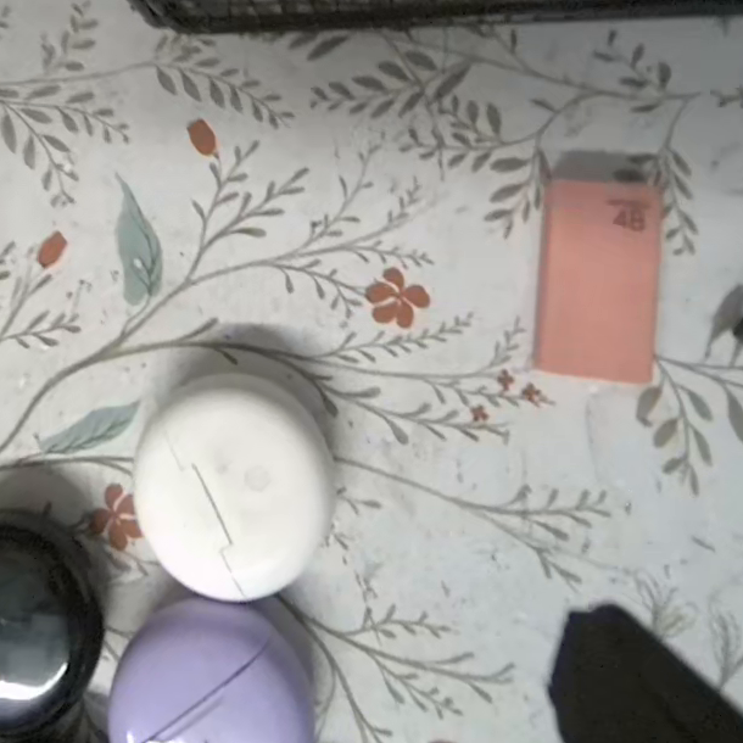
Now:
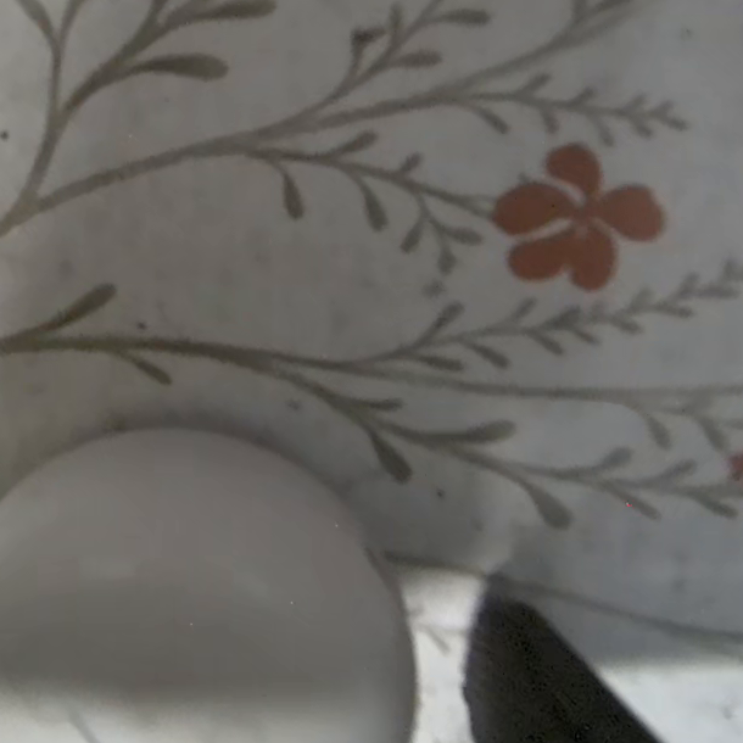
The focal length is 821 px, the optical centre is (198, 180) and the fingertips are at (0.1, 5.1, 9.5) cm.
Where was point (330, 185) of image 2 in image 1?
[303, 280]
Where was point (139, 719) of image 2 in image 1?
[219, 467]
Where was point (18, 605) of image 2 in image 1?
[173, 429]
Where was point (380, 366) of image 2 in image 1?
[324, 359]
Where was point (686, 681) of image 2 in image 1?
[471, 537]
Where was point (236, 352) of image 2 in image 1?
[265, 350]
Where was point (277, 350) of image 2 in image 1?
[282, 350]
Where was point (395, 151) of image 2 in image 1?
[327, 267]
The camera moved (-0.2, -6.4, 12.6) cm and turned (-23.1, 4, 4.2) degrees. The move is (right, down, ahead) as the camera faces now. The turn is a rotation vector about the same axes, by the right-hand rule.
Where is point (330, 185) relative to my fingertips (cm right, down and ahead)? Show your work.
Match in image 1: (303, 280)
Lens distortion: small, but non-square pixels can throw off triangulation
Estimated depth ≈ 8.1 cm
Right of the camera = (x - centre x) · depth / focal length = (330 - 198) · 8.1 / 821 = 1.3 cm
Down from the camera = (y - centre y) · depth / focal length = (185 - 180) · 8.1 / 821 = 0.0 cm
Offset = (right, down, depth) - fingertips = (1.3, 0.0, 8.1) - (0.1, 5.1, 9.5) = (1.2, -5.1, -1.4) cm
Between the fingers? no
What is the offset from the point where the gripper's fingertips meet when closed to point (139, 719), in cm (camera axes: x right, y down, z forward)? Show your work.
Match in image 1: (219, 467)
Lens distortion: small
Corrected for the turn = (219, 467) rotated by (23.1, -4, -4.2) degrees = (169, 125)
Disparity in y = 125 - 719 = -594 px
Pixels from centre = 125 - 180 = -55 px
Depth = (focal length · move down - pixels from centre · move ahead) / disparity = (821 · (-6.4) - (-55) · 12.6) / (-594) = (-5254.4 - (-693)) / (-594) = -4561.4 / (-594) = 7.7 cm
Right of the camera ≈ -0.5 cm
Down from the camera ≈ 4.7 cm
Offset = (right, down, depth) - fingertips = (-0.5, 4.7, 7.7) - (0.1, 5.1, 9.5) = (-0.6, -0.4, -1.8) cm
Between the fingers? maybe
